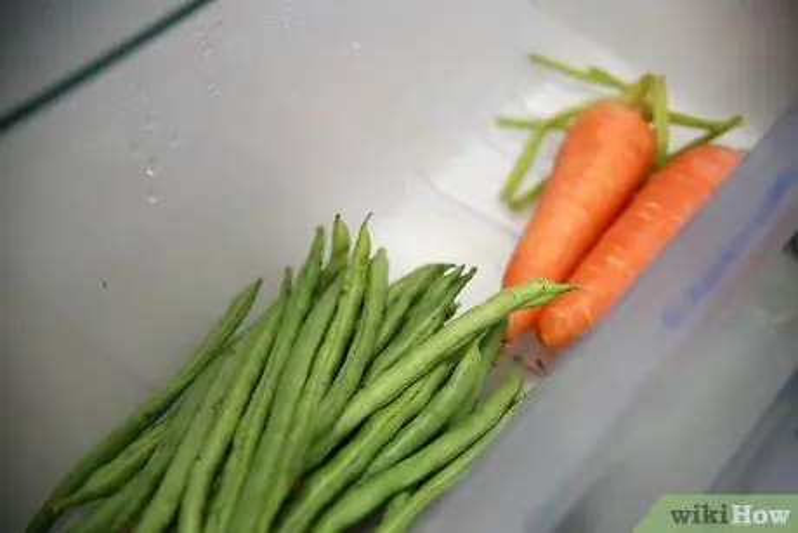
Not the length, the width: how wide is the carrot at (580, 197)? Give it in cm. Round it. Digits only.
4
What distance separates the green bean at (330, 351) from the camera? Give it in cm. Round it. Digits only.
60
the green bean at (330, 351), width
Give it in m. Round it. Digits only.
0.01
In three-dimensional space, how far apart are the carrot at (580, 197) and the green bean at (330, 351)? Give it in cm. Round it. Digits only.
19
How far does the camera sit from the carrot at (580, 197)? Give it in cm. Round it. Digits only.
74
